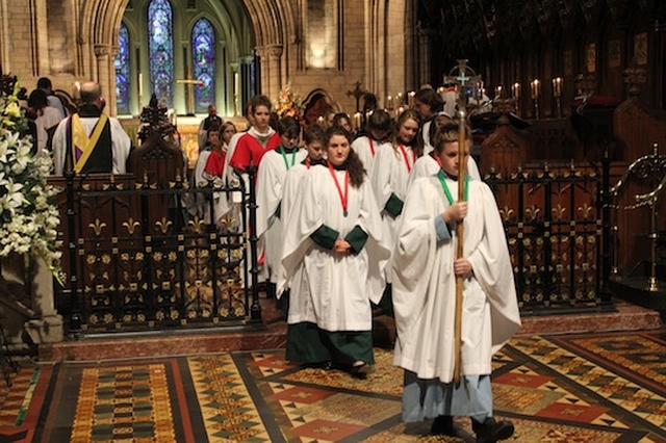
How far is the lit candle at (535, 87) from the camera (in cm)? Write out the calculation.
Opposite edges: (535, 78), (535, 99)
Actual span ≈ 29.2 cm
Apparent span = 99 - 78 = 21 px
Focal length ≈ 960 px
Depth = focal length * actual span / apparent span = 960 * 29.2 / 21 = 1334.9 cm
